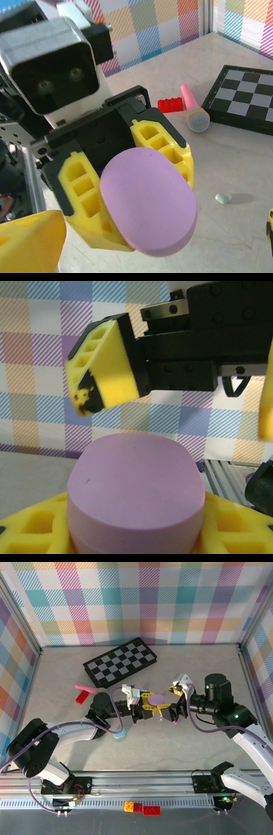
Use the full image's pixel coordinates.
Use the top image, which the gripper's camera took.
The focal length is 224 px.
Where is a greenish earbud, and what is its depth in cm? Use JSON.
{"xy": [222, 198], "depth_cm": 39.1}
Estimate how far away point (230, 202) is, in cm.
39.8
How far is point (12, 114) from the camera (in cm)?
23.8
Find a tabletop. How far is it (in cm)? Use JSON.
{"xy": [250, 153], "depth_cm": 45.8}
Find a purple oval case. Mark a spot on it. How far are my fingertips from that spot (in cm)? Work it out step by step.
Where the fingertips would meet: pixel (165, 221), depth: about 9.3 cm
Purple oval case: pixel (147, 202), depth: about 10.5 cm
Ahead = object depth - fingertip depth = 10.5 - 9.3 = 1.2 cm
Right of the fingertips: about -0.8 cm
Down from the fingertips: about -0.4 cm
Distance = sqrt(ahead^2 + right^2 + down^2) = sqrt(1.2^2 + (-0.8)^2 + (-0.4)^2) = 1.5 cm
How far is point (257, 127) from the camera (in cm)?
47.7
